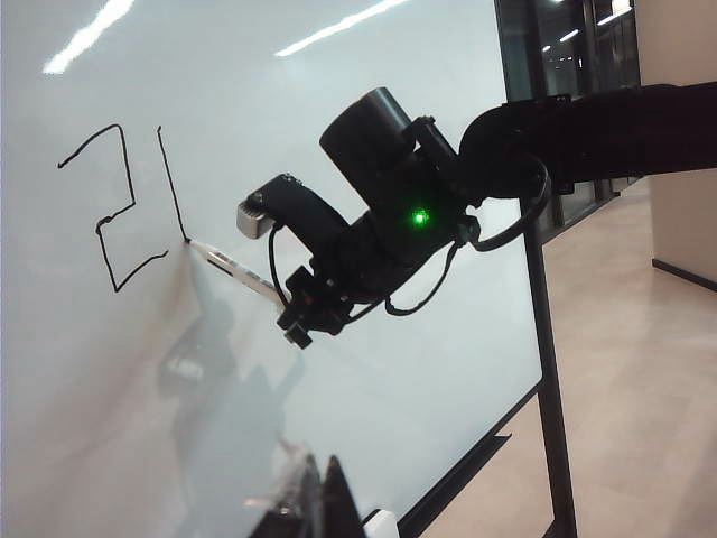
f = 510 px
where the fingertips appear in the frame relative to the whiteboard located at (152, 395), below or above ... below
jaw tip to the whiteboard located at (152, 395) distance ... 42.2 cm
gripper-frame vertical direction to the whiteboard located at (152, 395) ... down
